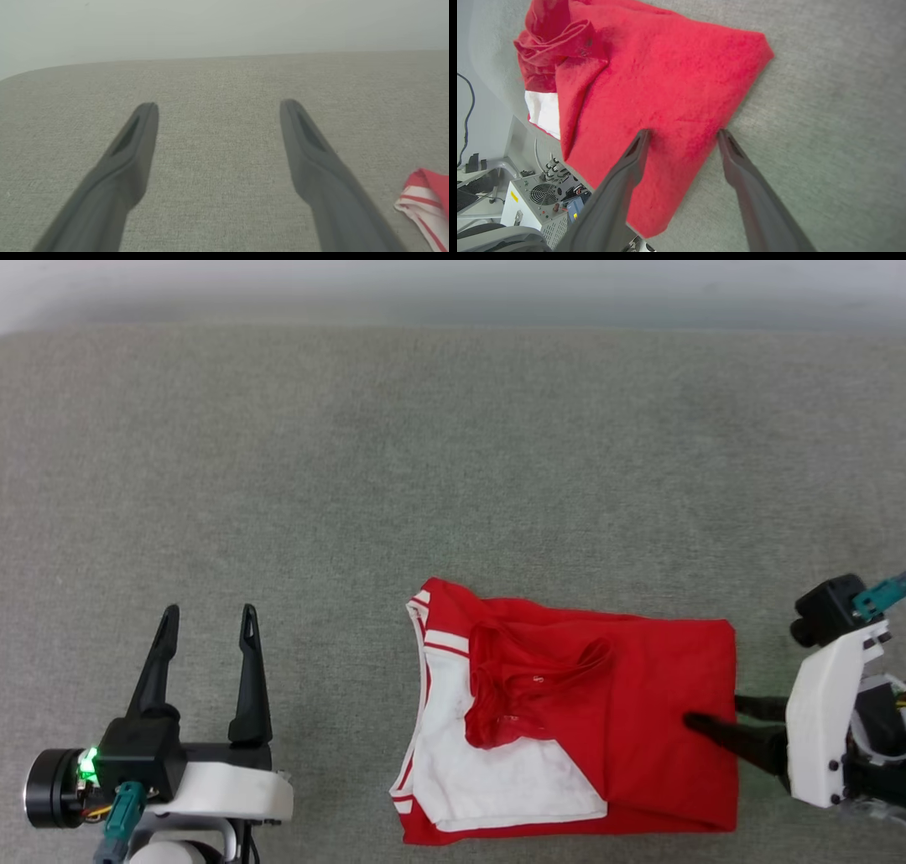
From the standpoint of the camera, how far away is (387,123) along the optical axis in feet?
0.912

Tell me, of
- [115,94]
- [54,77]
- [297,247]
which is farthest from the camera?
[54,77]

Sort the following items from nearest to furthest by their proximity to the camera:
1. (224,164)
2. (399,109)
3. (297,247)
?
(297,247), (224,164), (399,109)

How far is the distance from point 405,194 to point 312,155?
0.170 metres

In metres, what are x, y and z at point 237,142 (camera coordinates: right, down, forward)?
(0.012, 0.014, 0.277)

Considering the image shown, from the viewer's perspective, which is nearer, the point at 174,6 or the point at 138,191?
the point at 138,191

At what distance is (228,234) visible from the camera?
210 mm

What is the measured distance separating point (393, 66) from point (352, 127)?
0.148 meters

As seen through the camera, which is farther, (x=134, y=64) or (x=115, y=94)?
(x=134, y=64)

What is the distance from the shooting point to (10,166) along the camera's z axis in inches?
11.07

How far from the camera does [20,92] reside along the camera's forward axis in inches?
16.07

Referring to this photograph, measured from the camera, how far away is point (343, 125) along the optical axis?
28.0 cm

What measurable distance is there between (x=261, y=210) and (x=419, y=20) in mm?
548

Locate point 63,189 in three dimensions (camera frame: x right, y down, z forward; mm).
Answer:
(-126, 49, 252)

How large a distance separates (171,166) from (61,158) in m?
0.103

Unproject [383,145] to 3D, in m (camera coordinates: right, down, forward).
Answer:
(0.134, 0.016, 0.257)

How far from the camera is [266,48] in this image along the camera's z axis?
613 millimetres

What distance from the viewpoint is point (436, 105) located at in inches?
11.51

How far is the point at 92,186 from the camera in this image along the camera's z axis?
0.244 ft

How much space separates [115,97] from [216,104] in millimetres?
124

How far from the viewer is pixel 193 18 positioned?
1.921 feet

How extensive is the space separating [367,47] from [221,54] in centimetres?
29.4

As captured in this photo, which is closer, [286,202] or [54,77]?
[286,202]
